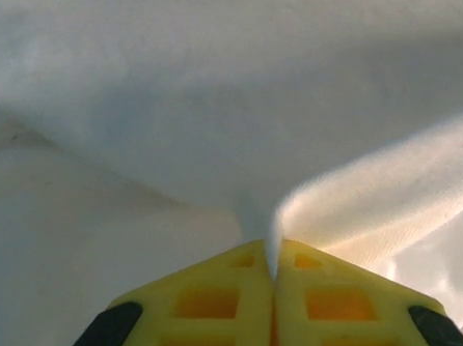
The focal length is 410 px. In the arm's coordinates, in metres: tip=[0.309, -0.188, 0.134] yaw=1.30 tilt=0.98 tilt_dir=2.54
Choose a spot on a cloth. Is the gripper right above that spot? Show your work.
Cloth: at (202, 60)
Where the gripper would land: (167, 281)
Error right in the image ~ -0.006 m (measured parallel to the ground, though from here the point appears right of the landing spot)
Error up in the image ~ 0.089 m
Image right, in the arm's axes = (cos(yaw), sin(yaw)) = (cos(1.30), sin(1.30)) = (0.267, 0.964)
Image up, in the arm's axes = (-sin(yaw), cos(yaw)) = (-0.964, 0.267)
Move = error right * image right + error up * image up = -0.006 * (0.267, 0.964) + 0.089 * (-0.964, 0.267) = (-0.087, 0.018) m
New position = tip + move = (0.309, -0.188) + (-0.087, 0.018) = (0.222, -0.170) m
Length of the move = sqrt((-0.087)**2 + 0.018**2) = 0.089 m
Lined up (within 0.02 m)? 0.089 >= 0.02, so no
